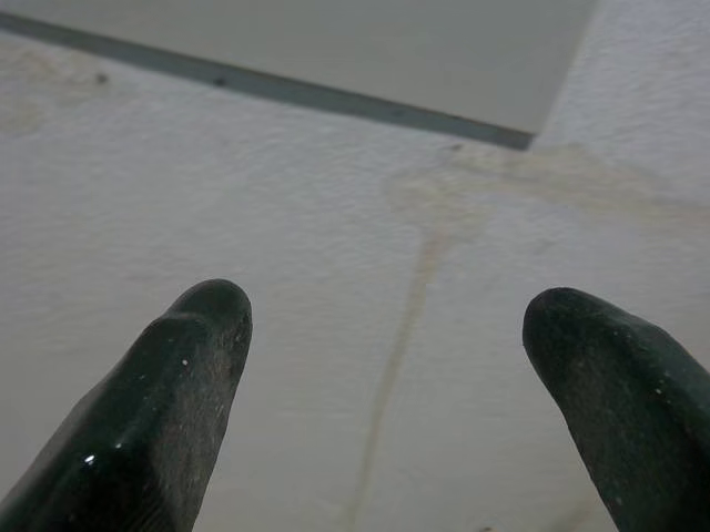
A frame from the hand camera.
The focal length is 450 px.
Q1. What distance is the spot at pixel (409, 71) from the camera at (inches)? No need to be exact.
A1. Approximately 8 inches.

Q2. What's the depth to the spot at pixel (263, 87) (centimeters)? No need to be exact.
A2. Approximately 21 centimeters.

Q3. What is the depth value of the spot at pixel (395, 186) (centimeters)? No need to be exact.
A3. Approximately 23 centimeters.

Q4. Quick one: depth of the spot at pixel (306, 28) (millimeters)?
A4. Approximately 188 millimeters.

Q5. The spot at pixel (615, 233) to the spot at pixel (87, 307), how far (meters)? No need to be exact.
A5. Approximately 0.31 meters.

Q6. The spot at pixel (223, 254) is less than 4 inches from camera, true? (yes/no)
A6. No.

